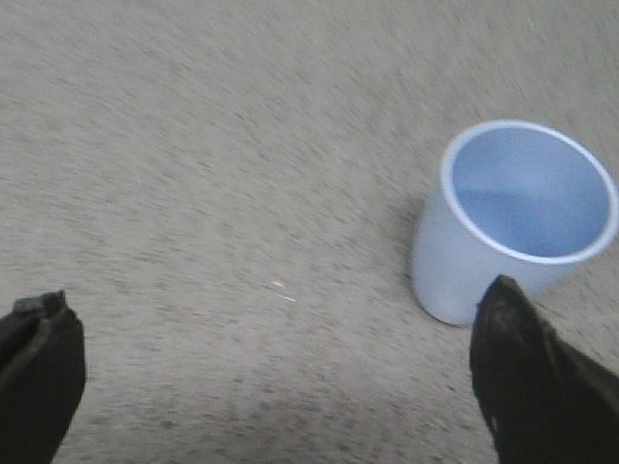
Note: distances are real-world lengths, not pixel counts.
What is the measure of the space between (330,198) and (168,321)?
12.7 cm

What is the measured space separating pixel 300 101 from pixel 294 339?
0.588 feet

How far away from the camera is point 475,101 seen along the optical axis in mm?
431

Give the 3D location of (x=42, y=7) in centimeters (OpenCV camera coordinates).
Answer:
(-20.5, -17.2, 43.9)

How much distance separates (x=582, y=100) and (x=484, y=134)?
0.691 feet

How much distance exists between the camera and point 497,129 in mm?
279

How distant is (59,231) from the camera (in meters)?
0.34

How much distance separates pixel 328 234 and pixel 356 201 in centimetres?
3.2

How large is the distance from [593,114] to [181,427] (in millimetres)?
359

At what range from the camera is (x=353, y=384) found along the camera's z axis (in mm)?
313

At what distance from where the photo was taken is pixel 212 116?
0.40m

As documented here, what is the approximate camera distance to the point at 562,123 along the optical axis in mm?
427

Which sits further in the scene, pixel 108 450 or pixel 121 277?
pixel 121 277

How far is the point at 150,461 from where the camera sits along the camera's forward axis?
28.4 cm

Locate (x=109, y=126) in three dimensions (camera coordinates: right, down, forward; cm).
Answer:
(-13.5, -7.1, 38.6)

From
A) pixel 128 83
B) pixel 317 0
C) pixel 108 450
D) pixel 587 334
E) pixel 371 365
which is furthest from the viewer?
pixel 317 0

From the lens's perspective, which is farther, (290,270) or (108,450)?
(290,270)

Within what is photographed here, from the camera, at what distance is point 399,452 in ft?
0.98

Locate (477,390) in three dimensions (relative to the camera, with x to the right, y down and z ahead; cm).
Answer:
(2.9, 2.8, 10.4)

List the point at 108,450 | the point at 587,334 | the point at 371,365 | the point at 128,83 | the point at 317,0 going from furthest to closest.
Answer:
the point at 317,0 → the point at 128,83 → the point at 587,334 → the point at 371,365 → the point at 108,450

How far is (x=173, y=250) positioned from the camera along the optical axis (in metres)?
0.34

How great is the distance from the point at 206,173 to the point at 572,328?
0.24 m

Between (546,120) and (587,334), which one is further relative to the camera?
(546,120)
